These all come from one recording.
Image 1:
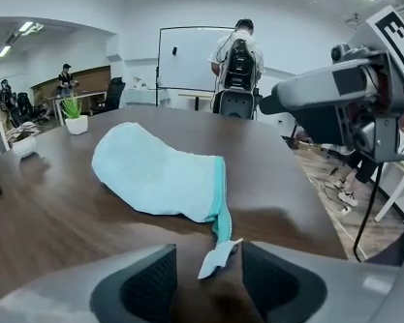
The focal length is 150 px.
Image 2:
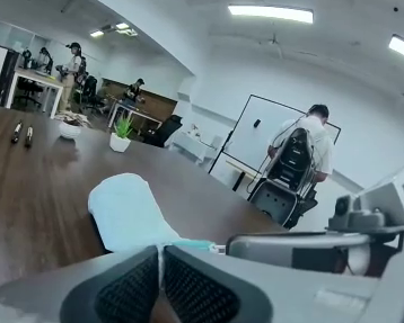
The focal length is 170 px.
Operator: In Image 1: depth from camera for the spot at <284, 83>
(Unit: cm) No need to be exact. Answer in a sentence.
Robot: From the look of it, the spot at <284, 83> is 10 cm from the camera.
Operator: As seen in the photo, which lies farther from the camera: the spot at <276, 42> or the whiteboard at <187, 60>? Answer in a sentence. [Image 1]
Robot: Ranking the spot at <276, 42> and the whiteboard at <187, 60> by depth, the farther comes out as the spot at <276, 42>.
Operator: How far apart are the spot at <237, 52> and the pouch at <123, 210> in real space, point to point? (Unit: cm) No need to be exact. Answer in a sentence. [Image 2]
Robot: In the real scene, the spot at <237, 52> and the pouch at <123, 210> are separated by 408 cm, point to point.
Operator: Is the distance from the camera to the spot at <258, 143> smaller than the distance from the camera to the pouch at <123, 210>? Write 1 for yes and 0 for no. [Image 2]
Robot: 0
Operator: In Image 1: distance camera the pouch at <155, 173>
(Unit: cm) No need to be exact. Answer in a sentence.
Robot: Measured from the camera, the pouch at <155, 173> is 18 cm away.
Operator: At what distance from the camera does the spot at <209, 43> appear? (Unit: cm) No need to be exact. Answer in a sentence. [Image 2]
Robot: The spot at <209, 43> has a depth from the camera of 352 cm.
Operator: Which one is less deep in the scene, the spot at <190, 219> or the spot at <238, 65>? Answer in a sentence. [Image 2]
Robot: When the spot at <190, 219> and the spot at <238, 65> are compared by distance to the camera, the closer is the spot at <190, 219>.
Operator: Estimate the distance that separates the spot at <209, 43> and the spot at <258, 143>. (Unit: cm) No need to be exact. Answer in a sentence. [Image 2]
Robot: The distance of the spot at <209, 43> from the spot at <258, 143> is about 289 cm.
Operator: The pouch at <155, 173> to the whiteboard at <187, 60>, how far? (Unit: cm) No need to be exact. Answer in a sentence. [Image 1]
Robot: The distance from the pouch at <155, 173> to the whiteboard at <187, 60> is 214 cm.
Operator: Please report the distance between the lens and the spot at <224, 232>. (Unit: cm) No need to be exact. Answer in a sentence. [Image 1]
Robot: The camera is separated from the spot at <224, 232> by 12 cm.
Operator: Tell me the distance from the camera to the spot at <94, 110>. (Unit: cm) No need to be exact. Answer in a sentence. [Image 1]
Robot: In camera coordinates, the spot at <94, 110> has a depth of 294 cm.
